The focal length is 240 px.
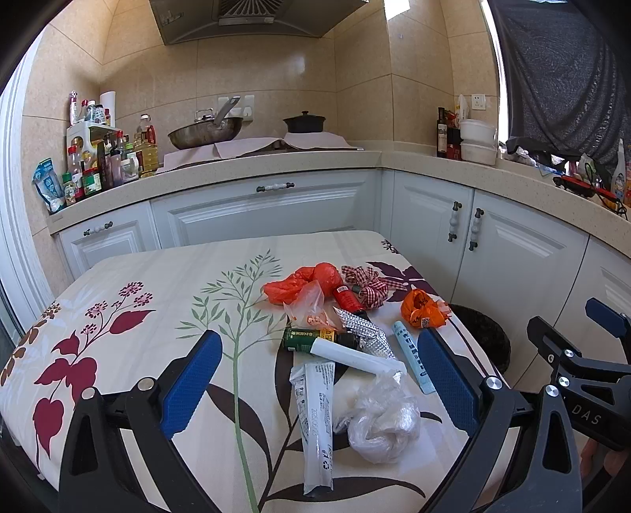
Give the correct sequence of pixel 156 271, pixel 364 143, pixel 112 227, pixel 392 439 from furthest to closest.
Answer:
1. pixel 364 143
2. pixel 112 227
3. pixel 156 271
4. pixel 392 439

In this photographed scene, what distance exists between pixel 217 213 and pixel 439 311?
0.659 meters

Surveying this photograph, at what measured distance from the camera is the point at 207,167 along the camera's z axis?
59.6 centimetres

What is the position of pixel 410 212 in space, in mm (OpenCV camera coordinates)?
(317, -182, 782)

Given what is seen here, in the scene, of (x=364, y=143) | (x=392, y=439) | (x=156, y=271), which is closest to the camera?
(x=392, y=439)

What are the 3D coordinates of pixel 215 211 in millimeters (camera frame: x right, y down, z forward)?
(-315, -164, 679)

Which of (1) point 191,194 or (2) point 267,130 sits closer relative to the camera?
(1) point 191,194

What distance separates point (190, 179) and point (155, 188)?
112mm

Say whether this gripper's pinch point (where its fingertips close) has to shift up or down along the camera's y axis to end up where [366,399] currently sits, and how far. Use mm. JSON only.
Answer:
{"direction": "down", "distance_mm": 63}

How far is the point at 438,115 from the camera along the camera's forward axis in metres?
0.913

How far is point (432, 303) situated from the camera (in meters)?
0.251

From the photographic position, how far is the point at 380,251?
451 millimetres

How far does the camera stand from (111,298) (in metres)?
0.320

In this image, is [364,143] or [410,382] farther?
[364,143]

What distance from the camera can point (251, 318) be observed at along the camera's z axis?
0.948 ft

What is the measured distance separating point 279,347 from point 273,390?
57 millimetres

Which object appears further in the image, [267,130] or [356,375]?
[267,130]

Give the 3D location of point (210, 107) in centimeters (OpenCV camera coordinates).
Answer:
(-54.4, -78.9, 93.8)

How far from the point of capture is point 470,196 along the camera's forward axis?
1.775 ft

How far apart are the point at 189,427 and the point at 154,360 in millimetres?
105

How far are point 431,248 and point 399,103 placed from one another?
0.641 metres

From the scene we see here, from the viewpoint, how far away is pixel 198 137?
0.716m

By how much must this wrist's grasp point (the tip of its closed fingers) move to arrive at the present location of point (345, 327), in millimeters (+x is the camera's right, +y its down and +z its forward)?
(28, 29, 111)

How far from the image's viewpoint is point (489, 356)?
1.507ft

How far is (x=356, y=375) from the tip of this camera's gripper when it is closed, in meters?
0.112

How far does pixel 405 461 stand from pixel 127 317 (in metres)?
0.392

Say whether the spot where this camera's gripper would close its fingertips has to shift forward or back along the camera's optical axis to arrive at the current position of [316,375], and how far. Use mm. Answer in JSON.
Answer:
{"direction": "forward", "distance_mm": 56}
